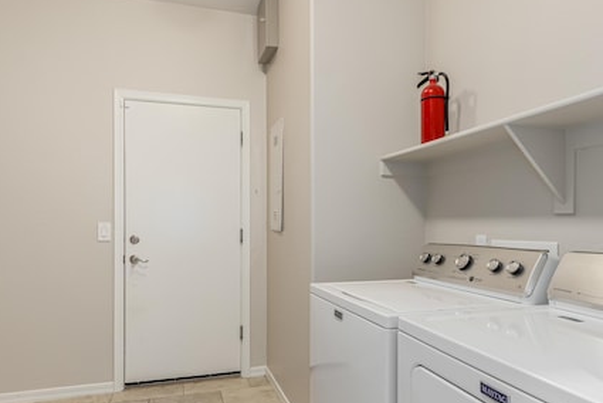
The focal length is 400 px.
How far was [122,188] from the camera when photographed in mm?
2776

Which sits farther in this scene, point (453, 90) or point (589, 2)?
point (453, 90)

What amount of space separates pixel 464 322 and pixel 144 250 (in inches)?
93.0

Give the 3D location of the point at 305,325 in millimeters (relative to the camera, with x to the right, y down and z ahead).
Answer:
(24, 658, 2085)

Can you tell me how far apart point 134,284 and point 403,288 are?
2001mm

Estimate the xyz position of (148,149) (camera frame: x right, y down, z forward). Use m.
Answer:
(-1.07, -0.36, 2.84)

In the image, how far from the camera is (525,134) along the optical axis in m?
1.31

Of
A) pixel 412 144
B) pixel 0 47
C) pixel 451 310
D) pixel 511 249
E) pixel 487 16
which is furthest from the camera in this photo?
pixel 0 47

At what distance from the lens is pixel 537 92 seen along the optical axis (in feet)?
4.91

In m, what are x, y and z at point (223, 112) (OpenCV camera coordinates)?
(-0.58, -0.65, 3.00)

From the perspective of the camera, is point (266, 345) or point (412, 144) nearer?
point (412, 144)

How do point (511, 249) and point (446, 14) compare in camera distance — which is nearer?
point (511, 249)

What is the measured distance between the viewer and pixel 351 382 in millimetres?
1247

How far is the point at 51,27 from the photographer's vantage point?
271 centimetres

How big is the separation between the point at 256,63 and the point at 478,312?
252 centimetres

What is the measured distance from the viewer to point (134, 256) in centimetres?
279

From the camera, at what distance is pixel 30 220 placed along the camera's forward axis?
2.63 meters

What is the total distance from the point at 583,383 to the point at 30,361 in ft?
10.0

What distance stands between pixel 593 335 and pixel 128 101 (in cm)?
286

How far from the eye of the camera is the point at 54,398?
258cm

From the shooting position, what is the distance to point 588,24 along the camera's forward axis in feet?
4.29

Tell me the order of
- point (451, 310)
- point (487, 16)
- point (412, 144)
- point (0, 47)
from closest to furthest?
point (451, 310)
point (487, 16)
point (412, 144)
point (0, 47)

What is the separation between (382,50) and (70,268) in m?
2.39
